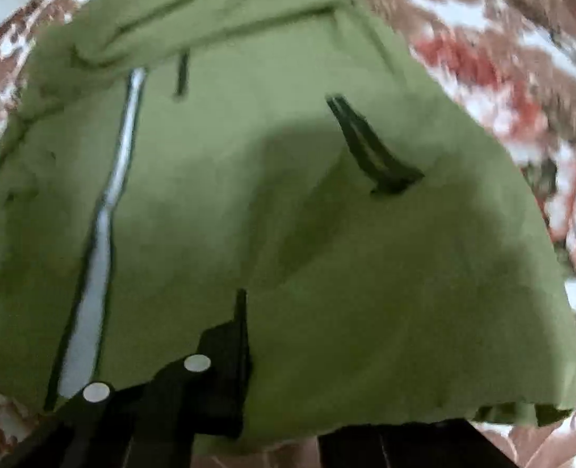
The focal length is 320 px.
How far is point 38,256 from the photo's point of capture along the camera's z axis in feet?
0.98

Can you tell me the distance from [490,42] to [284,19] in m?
0.27

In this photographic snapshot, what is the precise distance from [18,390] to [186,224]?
0.28 metres

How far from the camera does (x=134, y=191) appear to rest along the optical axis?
29.7 cm

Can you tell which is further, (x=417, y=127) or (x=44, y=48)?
(x=44, y=48)

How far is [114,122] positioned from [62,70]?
20.3cm

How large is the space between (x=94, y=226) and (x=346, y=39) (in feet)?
1.13

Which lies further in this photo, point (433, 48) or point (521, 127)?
point (433, 48)

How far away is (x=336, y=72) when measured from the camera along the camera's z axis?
0.30 m

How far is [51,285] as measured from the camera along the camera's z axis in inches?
11.08

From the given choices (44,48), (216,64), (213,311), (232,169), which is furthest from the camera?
(44,48)

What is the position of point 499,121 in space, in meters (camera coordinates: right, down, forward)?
(0.215, -0.108, 0.259)

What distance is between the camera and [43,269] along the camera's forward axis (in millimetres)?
291

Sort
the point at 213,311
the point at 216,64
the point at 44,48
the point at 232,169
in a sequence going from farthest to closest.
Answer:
the point at 44,48, the point at 216,64, the point at 232,169, the point at 213,311

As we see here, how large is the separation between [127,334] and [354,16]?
16.42 inches

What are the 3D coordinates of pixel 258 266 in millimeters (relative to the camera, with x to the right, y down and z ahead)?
(-23, 25, 248)

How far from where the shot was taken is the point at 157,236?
10.82 inches

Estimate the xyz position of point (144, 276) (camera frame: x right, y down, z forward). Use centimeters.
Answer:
(-12.6, 3.8, 26.5)

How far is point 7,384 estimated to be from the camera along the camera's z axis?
23.3cm

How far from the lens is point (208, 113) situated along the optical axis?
31.3cm

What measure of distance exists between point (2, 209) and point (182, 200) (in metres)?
0.33

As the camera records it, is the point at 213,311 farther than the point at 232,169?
No

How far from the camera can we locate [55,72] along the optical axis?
1.277 ft
